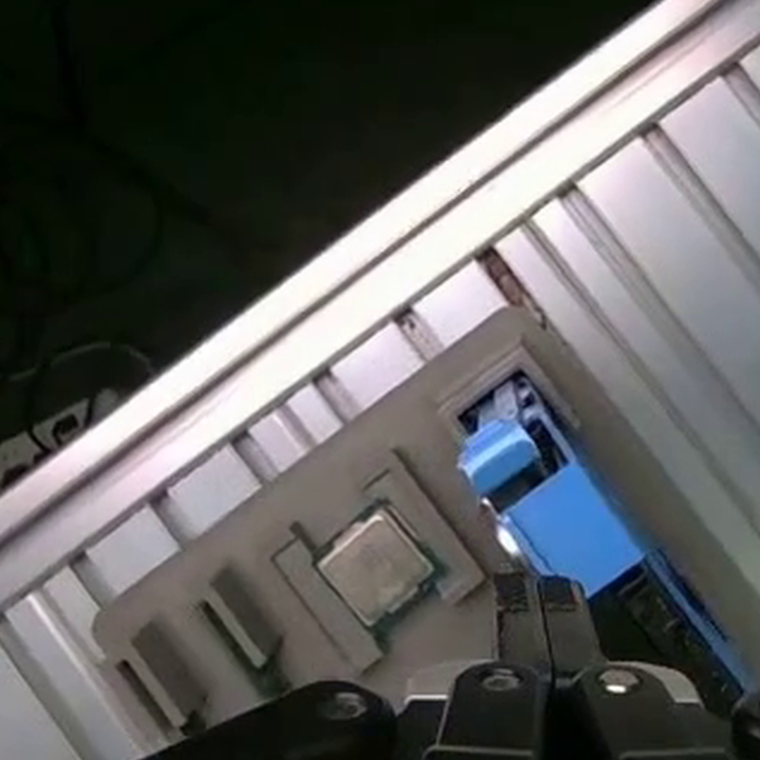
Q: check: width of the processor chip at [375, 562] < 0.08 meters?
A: yes
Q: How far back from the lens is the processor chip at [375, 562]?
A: 34 centimeters
